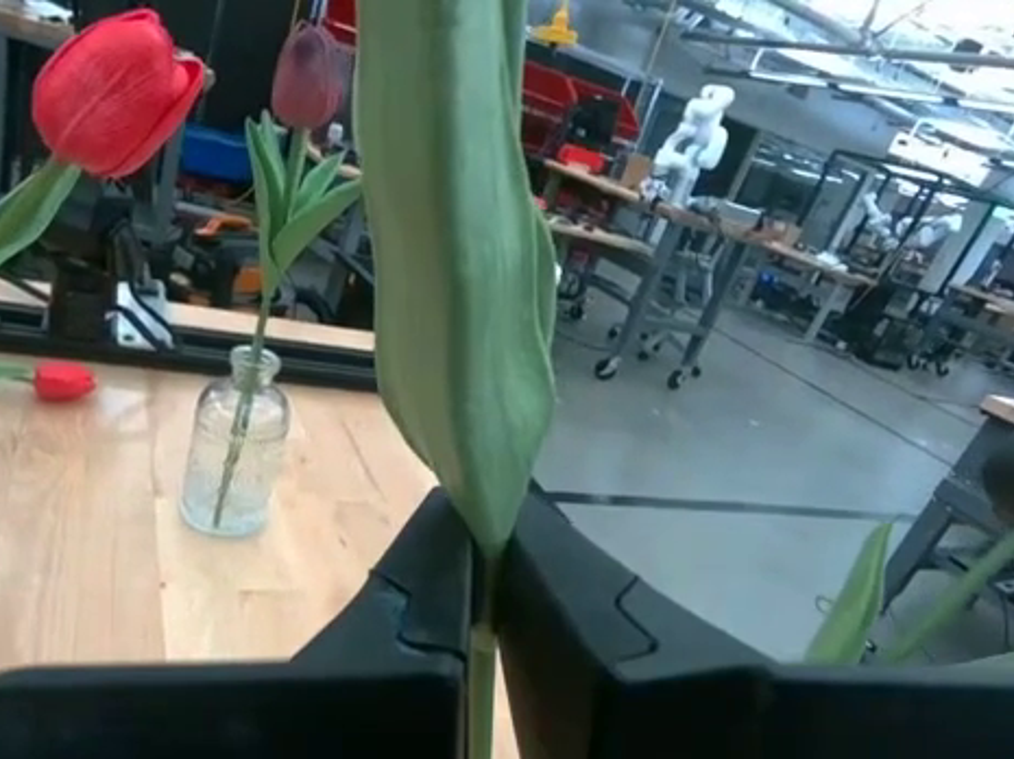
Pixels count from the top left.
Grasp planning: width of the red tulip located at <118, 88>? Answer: ~0.045 m
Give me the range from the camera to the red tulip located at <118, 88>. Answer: ~0.185 m
